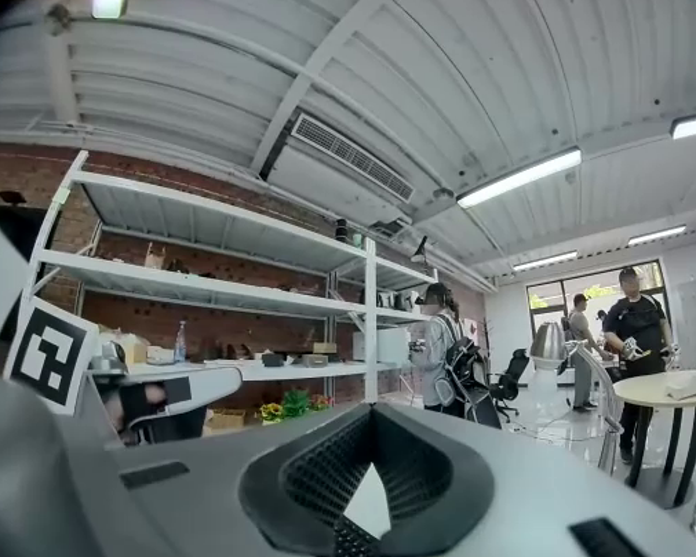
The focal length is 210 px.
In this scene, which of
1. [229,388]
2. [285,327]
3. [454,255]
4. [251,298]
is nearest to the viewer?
[229,388]

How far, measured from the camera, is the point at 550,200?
1920 millimetres

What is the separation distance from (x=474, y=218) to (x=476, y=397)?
2.444 meters

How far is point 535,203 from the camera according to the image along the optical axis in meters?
2.057

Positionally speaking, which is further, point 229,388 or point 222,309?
point 222,309

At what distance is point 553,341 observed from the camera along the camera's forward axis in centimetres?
21.8

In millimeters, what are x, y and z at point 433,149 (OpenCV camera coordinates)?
(762, -1226, 1709)

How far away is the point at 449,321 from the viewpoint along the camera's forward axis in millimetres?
1289

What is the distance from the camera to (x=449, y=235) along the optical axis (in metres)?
3.147

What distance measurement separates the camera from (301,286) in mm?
1874

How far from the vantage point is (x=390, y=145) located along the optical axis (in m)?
1.752

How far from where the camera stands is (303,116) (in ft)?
4.313

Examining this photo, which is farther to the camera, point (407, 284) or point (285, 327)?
point (407, 284)

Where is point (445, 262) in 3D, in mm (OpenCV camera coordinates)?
(1617, -283, 3246)

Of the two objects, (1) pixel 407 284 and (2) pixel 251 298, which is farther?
(1) pixel 407 284

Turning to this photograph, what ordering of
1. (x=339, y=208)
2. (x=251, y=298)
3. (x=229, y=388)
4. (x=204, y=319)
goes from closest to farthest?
(x=229, y=388) < (x=251, y=298) < (x=204, y=319) < (x=339, y=208)

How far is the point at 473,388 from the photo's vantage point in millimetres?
1076

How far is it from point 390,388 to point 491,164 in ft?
8.796

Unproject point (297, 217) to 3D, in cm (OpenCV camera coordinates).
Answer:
(-51.3, -61.2, 206.5)

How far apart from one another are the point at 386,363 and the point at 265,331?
0.983 meters

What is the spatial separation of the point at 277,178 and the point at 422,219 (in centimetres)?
170.7

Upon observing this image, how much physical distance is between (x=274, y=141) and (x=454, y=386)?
2.201 metres

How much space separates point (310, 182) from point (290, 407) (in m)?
1.756
